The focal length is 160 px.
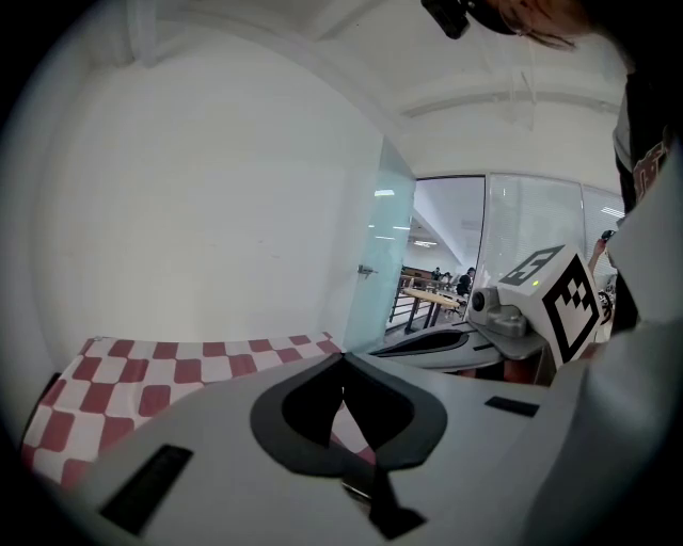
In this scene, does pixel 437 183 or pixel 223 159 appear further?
pixel 437 183

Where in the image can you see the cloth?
[161,368]

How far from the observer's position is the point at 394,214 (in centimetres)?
164.9

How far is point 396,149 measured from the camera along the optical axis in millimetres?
1441

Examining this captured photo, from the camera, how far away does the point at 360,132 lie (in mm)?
1204

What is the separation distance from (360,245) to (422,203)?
1.933 metres

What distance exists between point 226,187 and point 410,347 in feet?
3.490

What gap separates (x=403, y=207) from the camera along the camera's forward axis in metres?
1.771

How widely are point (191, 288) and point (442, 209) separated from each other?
3.818 m

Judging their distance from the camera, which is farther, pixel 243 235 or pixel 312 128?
pixel 312 128

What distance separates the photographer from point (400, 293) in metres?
2.888

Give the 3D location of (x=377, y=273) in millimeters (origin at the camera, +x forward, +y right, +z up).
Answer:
(1626, 371, 6)

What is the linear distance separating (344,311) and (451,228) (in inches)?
121.92

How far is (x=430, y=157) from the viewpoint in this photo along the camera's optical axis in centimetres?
172.3

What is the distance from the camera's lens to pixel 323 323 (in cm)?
143.2

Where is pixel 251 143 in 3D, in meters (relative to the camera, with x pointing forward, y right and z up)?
(0.726, -0.532, 0.777)

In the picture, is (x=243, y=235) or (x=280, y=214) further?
(x=280, y=214)

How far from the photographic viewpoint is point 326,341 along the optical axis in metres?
0.573
